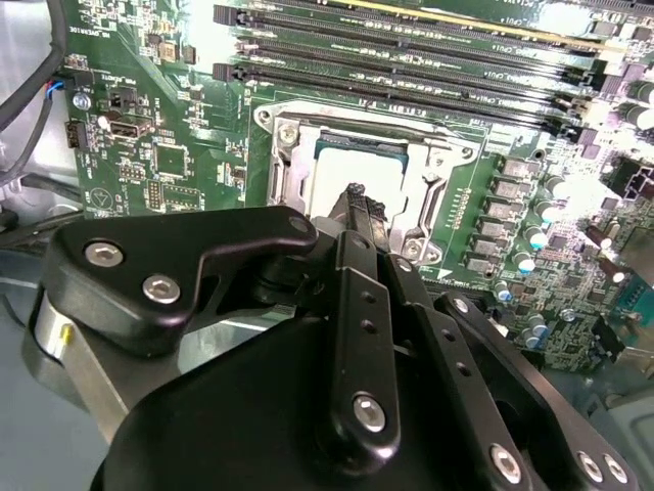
**Need to know how much deeper point (400, 250) is than point (90, 278).
[1] 8.8 cm
[2] 13.9 cm**
[2]

**Point (582, 408) is how far from the camera?
[1] 33.0 cm
[2] 12.9 cm
[3] 20.6 cm
[4] 52.8 cm**
[3]

**Guess how far point (536, 313) is from the lens.
[1] 22.4 cm
[2] 15.9 cm**
[1]

**What depth would a depth sensor at the camera report for point (100, 68)?
[1] 18.3 cm
[2] 31.5 cm**
[1]

**Tell me the distance between the camera and point (97, 250).
[1] 7.2 cm
[2] 13.5 cm**
[1]

**Find the distance between point (386, 16) and the camera.
[1] 7.5 cm
[2] 15.9 cm
[3] 5.2 cm
[4] 11.0 cm**
[2]

**Quick check: how far is point (97, 250) from point (400, 250)?
[1] 10.5 cm
[2] 15.5 cm
[3] 22.7 cm**
[2]

**Point (536, 313) to point (386, 16), how far?
[1] 5.2 cm
[2] 11.5 cm
[3] 7.8 cm
[4] 17.1 cm**
[4]

